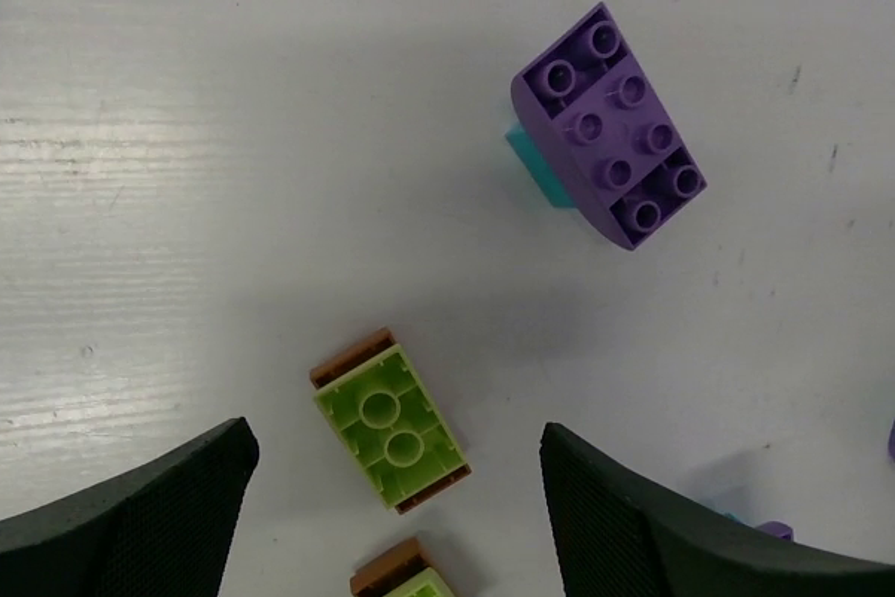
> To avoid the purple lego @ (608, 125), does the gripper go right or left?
left
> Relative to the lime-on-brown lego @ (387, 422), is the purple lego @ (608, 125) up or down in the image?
up
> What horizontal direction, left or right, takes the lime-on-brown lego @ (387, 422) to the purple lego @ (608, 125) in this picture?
right
